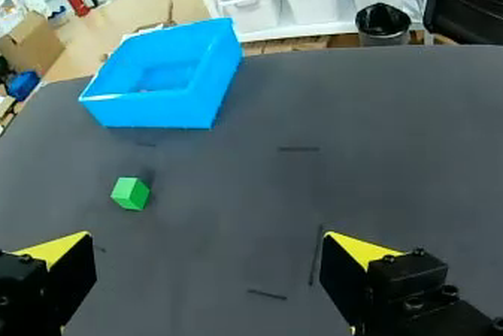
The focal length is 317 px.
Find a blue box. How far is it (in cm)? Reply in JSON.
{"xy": [166, 93], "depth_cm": 38.5}
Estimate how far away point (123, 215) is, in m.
0.37
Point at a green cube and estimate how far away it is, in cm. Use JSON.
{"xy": [130, 193], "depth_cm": 35.2}
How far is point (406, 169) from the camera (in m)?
0.27
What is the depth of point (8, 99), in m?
2.78
